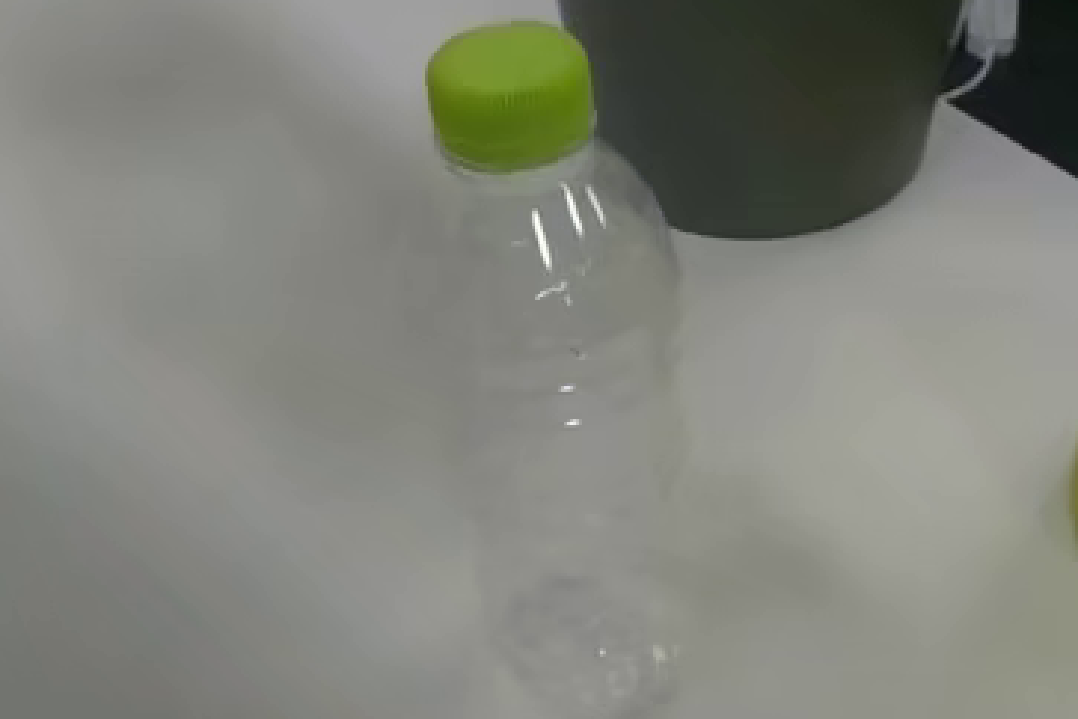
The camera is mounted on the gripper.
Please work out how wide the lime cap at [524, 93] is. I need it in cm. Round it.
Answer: 3 cm
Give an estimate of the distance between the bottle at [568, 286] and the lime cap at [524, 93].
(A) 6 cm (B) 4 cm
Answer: (B)
